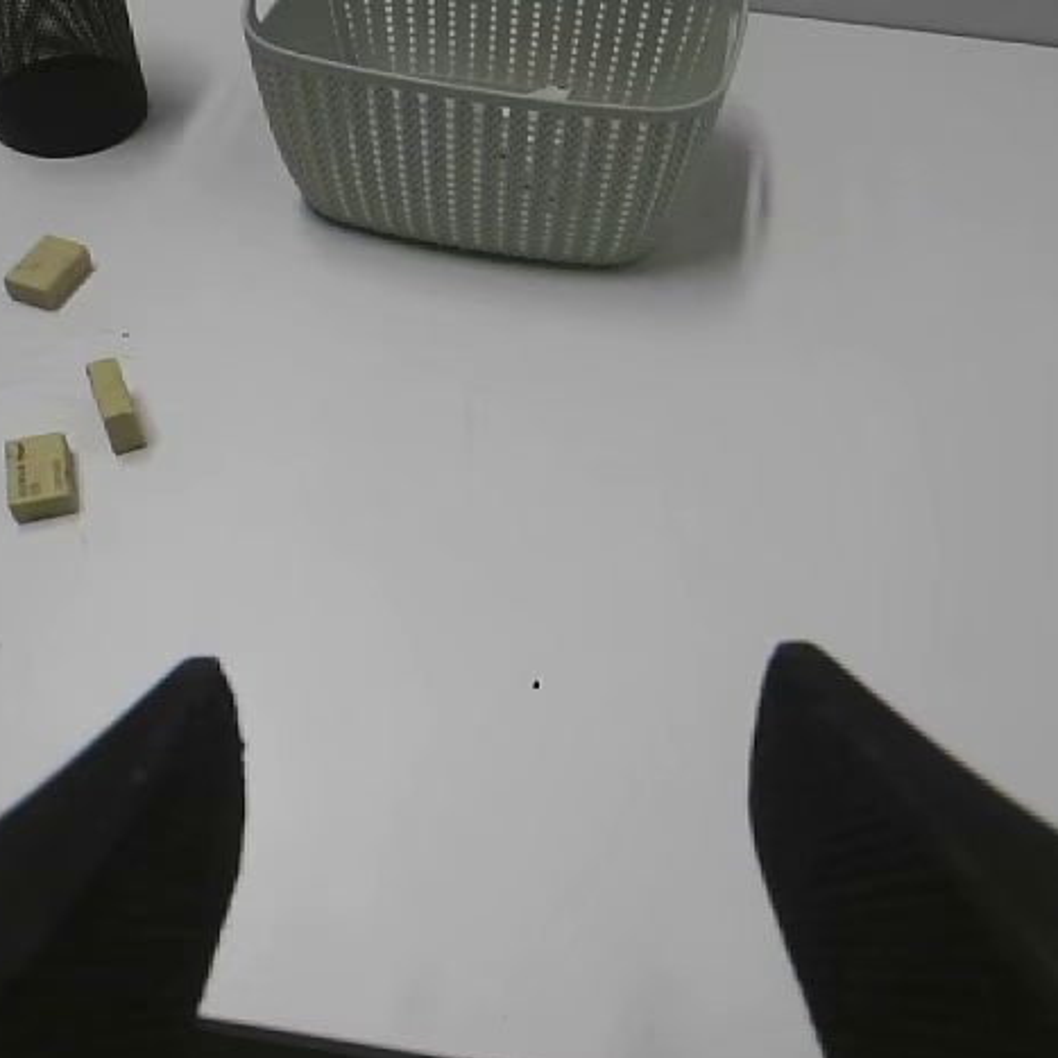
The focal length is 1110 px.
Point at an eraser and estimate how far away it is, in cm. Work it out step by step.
Position in the image: (41, 476)
Opposite edges: (40, 436), (44, 520)
Size in pixels = √((44 - 40)² + (520 - 436)²) = 84 px
True size ≈ 3.2 cm
Distance from the camera = focal length · true size / size in pixels = 1110 · 3.2 / 84 = 42.3 cm
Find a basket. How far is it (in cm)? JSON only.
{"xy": [499, 125], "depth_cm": 44.2}
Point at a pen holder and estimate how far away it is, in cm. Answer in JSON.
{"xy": [46, 69], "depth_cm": 51.2}
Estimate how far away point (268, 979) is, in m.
0.32
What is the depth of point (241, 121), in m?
0.56
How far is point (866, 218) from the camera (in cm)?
53.9
